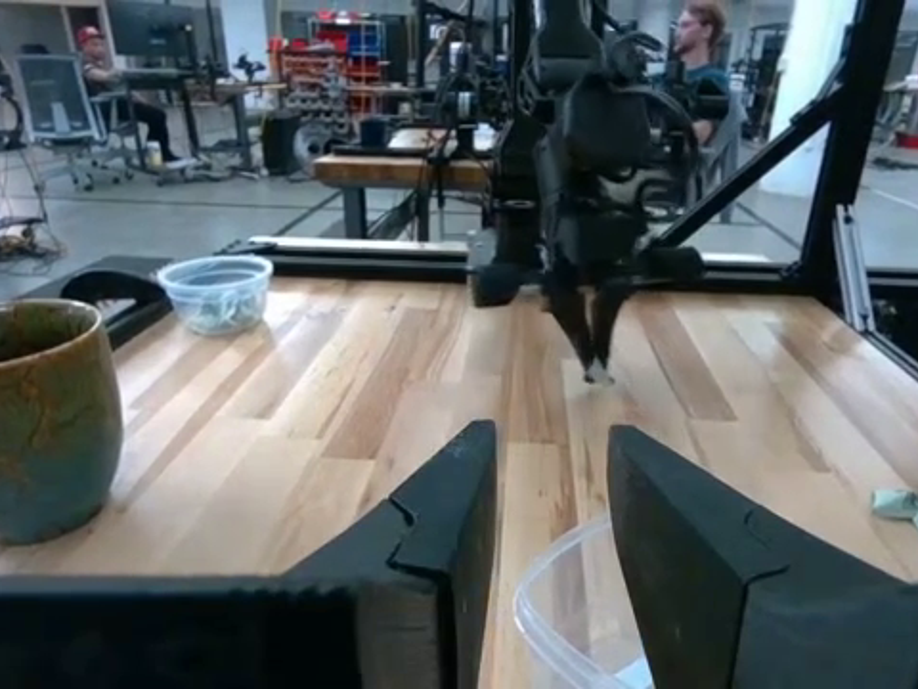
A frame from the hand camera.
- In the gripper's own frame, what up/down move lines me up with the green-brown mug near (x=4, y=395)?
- You'd move 6.2 cm down.
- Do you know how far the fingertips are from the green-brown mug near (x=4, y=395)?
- About 29.9 cm from the green-brown mug near (x=4, y=395).
